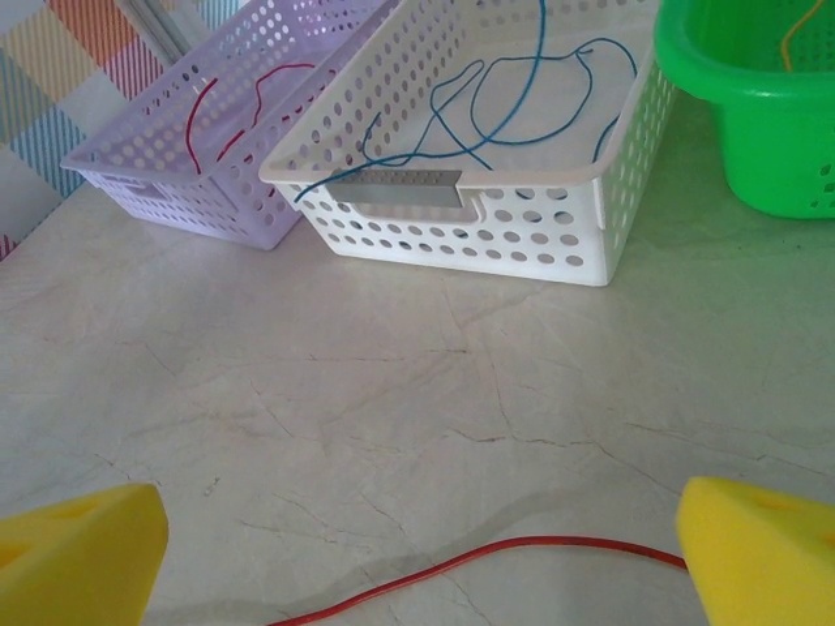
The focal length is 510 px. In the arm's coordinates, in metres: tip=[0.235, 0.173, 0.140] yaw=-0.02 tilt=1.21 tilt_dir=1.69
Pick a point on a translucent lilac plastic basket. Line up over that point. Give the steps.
Translucent lilac plastic basket: at (170, 183)
Spot straight below the gripper: below the picture
Gap right in the picture: about -0.197 m
Gap up in the picture: about 0.271 m
Picture right, in the arm's axes = (cos(yaw), sin(yaw)) = (cos(-0.02), sin(-0.02)) = (1.000, -0.020)
Picture up, in the arm's axes = (-sin(yaw), cos(yaw)) = (0.020, 1.000)
Move = gap right * picture right + gap up * picture up = -0.197 * (1.000, -0.020) + 0.271 * (0.020, 1.000) = (-0.192, 0.275) m
Target = tip + move = (0.235, 0.173) + (-0.192, 0.275) = (0.043, 0.448) m
Length of the move = sqrt((-0.192)^2 + 0.275^2) = 0.335 m
Lined up to begin with (within 0.02 m)? 0.335 >= 0.02, so no
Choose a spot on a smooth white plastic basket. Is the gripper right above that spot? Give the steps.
Smooth white plastic basket: at (522, 235)
Spot straight below the gripper: below the picture
Gap right in the picture: about 0.026 m
Gap up in the picture: about 0.163 m
Picture right, in the arm's axes = (cos(yaw), sin(yaw)) = (cos(-0.02), sin(-0.02)) = (1.000, -0.020)
Picture up, in the arm's axes = (-sin(yaw), cos(yaw)) = (0.020, 1.000)
Move = gap right * picture right + gap up * picture up = 0.026 * (1.000, -0.020) + 0.163 * (0.020, 1.000) = (0.029, 0.162) m
Target = tip + move = (0.235, 0.173) + (0.029, 0.162) = (0.264, 0.335) m
Length of the move = sqrt(0.029^2 + 0.162^2) = 0.165 m
Lined up (within 0.02 m)? 0.165 >= 0.02, so no
